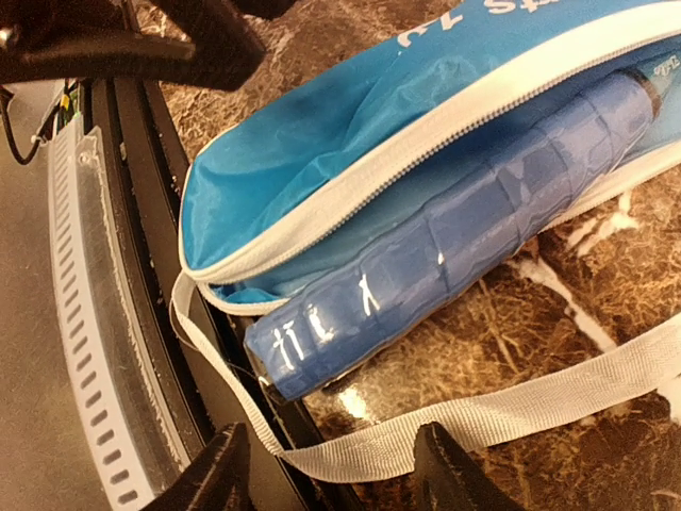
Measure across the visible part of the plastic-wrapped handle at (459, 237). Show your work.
Real size ≈ 2.5 cm
Endpoints: (432, 199), (484, 273)
Apparent size = √((484 − 432)² + (273 − 199)²) = 90 px
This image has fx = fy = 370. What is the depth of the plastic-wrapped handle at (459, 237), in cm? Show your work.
Distance = focal length × real size / apparent size = 370 × 2.5 / 90 = 10.3 cm
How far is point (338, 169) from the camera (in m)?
0.105
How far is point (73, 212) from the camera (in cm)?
20.6
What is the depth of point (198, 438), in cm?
13.1
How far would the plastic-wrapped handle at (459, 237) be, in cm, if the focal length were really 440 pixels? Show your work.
Distance = focal length × real size / apparent size = 440 × 2.5 / 90 = 12.2 cm
